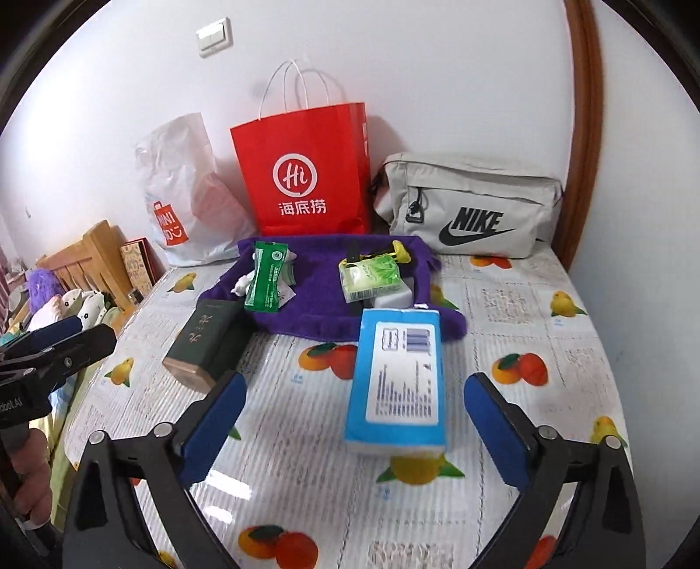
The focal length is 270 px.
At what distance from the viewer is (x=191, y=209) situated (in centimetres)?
41.5

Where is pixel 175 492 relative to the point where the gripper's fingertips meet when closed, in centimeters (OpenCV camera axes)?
(-4.6, 1.2, -8.7)

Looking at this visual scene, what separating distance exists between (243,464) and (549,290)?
1.721 feet

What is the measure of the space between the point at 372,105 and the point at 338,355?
0.472 meters

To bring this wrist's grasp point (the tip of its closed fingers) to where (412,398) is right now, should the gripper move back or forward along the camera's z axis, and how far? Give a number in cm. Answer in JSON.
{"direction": "forward", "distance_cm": 9.7}

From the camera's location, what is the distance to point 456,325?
33.7cm

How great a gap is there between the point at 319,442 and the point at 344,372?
94mm

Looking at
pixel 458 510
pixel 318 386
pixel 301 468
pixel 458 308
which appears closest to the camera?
pixel 458 510

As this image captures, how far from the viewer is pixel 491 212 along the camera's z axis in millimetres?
407

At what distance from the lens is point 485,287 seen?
1.334ft

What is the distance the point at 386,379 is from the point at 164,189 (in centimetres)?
50.7

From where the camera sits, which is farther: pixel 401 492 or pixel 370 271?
pixel 370 271

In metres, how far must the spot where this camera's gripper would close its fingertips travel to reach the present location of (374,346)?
0.145

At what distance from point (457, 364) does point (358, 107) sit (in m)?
0.440

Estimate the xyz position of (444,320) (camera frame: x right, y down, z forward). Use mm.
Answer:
(114, 29, 333)

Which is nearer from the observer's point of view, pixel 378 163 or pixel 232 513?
pixel 232 513

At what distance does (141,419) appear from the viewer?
0.882ft

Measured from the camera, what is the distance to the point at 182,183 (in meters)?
0.390

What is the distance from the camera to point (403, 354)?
10.29 inches

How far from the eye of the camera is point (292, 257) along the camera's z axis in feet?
1.588

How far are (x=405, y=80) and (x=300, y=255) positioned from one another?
1.360 ft

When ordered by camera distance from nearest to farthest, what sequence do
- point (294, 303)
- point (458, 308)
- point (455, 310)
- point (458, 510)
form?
point (458, 510)
point (455, 310)
point (458, 308)
point (294, 303)

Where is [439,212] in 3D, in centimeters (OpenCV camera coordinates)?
(14.2, -14.5, 42.9)

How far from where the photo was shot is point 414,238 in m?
0.460

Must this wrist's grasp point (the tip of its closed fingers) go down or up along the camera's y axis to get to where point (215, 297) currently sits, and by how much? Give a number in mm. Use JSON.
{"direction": "up", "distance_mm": 36}

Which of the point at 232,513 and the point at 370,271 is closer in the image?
the point at 232,513

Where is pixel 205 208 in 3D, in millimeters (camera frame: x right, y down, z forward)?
(-289, -171, 440)
